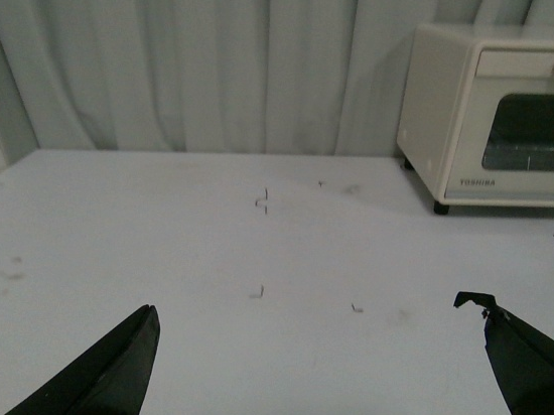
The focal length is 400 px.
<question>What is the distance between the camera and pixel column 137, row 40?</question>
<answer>Roughly 62.7 centimeters from the viewpoint.</answer>
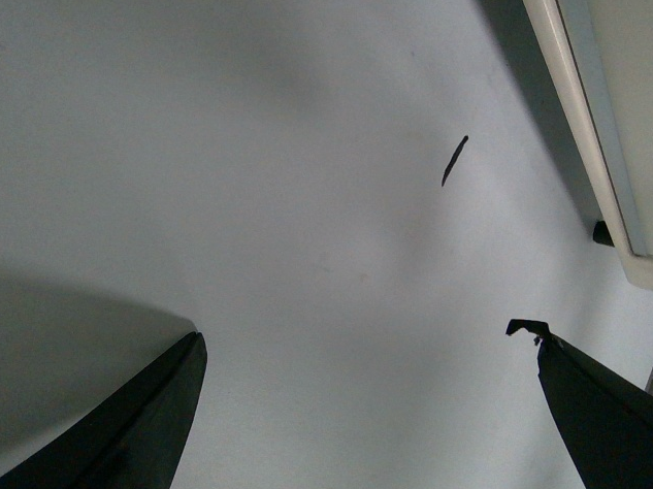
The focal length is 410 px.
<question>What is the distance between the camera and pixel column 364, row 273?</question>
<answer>Roughly 13.9 centimeters from the viewpoint.</answer>
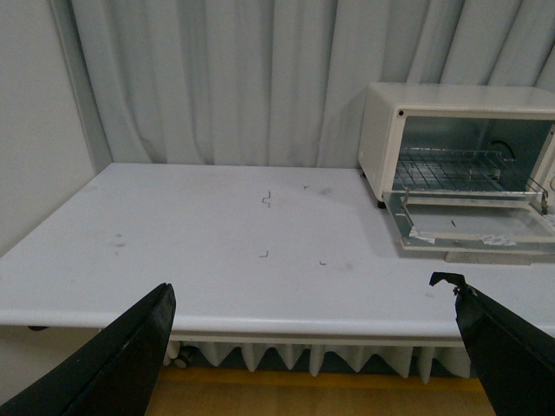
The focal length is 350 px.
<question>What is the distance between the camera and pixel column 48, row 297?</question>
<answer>Roughly 45.7 centimeters from the viewpoint.</answer>
